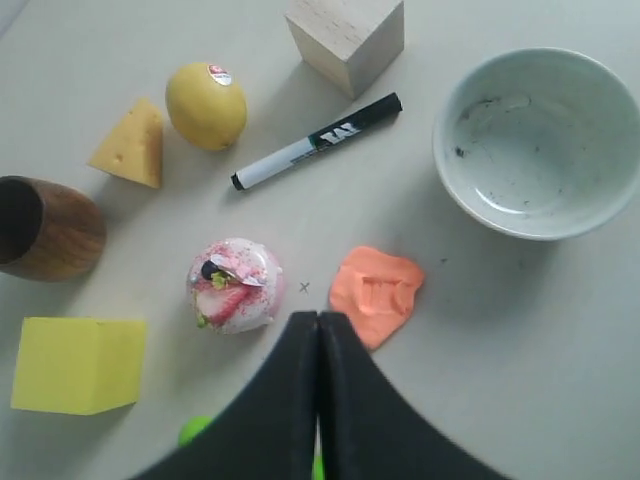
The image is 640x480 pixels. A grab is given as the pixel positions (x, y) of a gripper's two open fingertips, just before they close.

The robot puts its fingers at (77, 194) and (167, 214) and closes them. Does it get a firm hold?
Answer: No

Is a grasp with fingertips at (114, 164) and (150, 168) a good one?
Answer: No

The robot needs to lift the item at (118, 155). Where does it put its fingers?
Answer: [[100, 133], [183, 164]]

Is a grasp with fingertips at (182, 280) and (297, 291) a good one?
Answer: Yes

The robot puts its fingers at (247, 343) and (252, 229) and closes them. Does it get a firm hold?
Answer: Yes

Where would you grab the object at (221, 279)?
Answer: [[223, 346], [252, 226]]

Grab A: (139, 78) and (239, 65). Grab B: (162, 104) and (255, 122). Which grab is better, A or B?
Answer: B

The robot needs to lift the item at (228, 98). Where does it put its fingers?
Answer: [[172, 145], [247, 74]]

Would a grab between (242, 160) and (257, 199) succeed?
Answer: No

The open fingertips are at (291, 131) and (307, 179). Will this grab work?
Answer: Yes

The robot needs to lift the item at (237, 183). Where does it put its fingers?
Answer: [[308, 127], [326, 165]]

